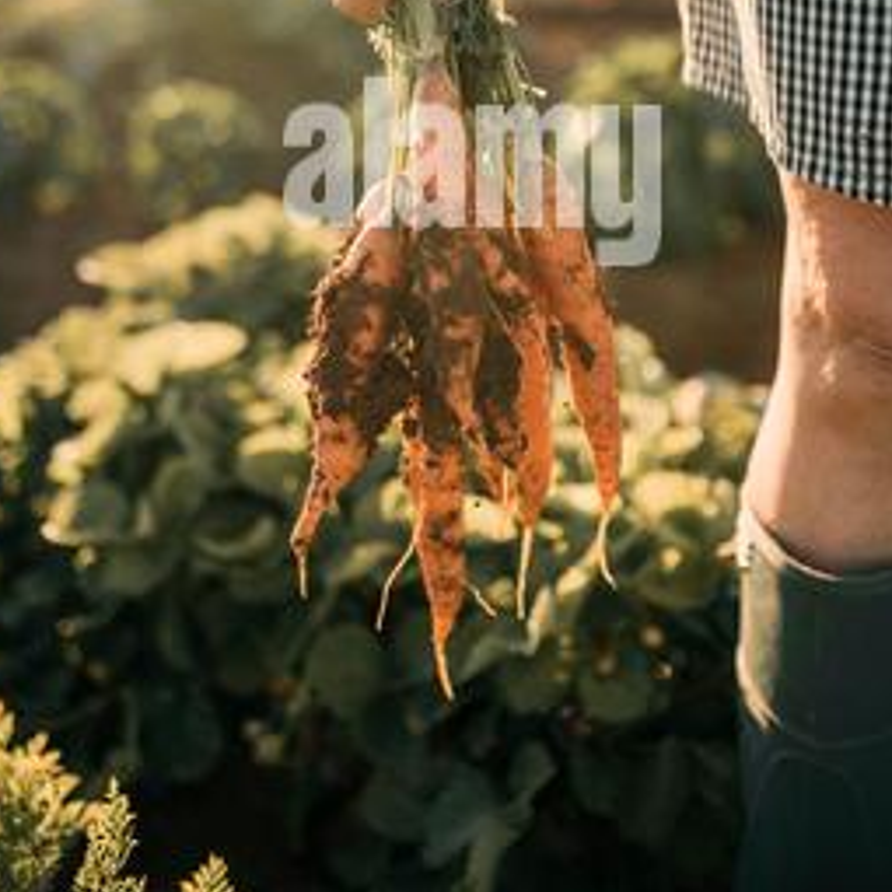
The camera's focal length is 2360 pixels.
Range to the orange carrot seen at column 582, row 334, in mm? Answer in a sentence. The orange carrot seen at column 582, row 334 is at a depth of 1035 millimetres.
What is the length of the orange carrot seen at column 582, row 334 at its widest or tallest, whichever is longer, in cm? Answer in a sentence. The longest side of the orange carrot seen at column 582, row 334 is approximately 18.4 centimetres.
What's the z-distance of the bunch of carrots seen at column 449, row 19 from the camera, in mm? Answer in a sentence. From the viewpoint of this photo, the bunch of carrots seen at column 449, row 19 is 950 millimetres away.
